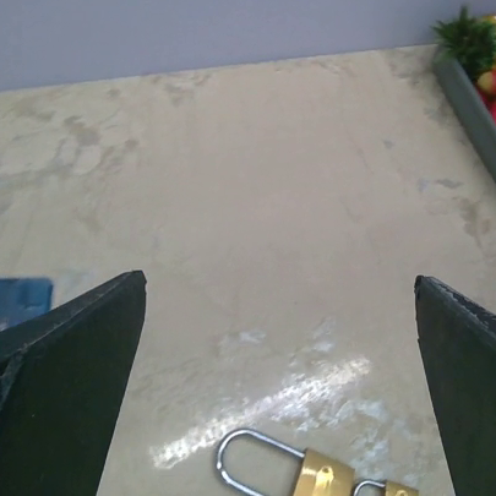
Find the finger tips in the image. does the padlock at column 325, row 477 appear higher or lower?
Lower
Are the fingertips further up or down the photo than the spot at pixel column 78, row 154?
Down
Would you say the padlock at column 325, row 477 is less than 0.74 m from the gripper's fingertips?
Yes
